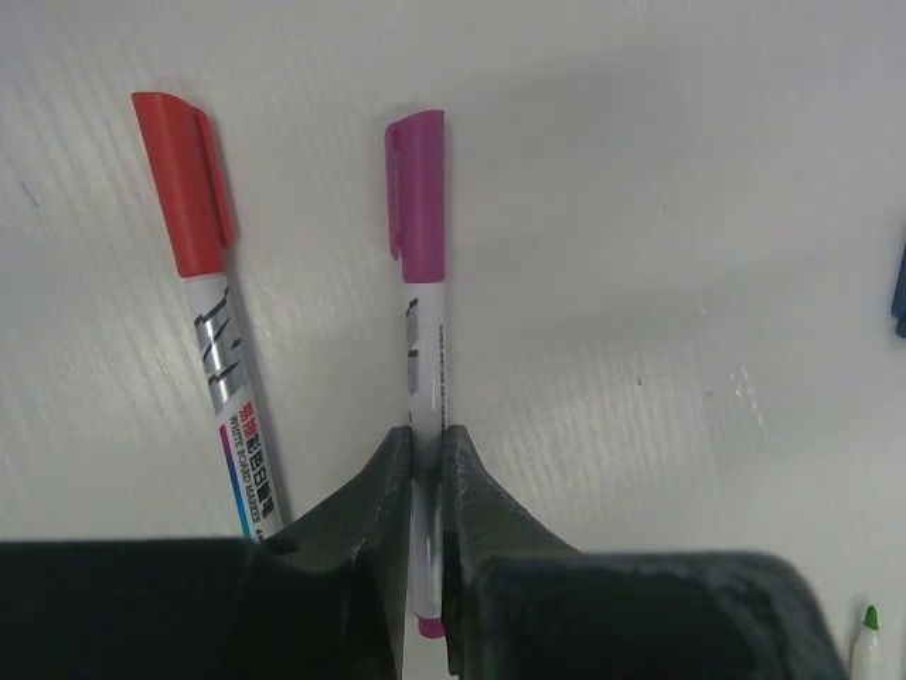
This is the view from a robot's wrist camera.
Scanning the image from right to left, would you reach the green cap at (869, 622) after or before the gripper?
Before

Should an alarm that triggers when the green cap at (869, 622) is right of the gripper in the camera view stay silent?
No

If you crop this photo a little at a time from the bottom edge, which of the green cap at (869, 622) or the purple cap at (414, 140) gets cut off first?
The green cap

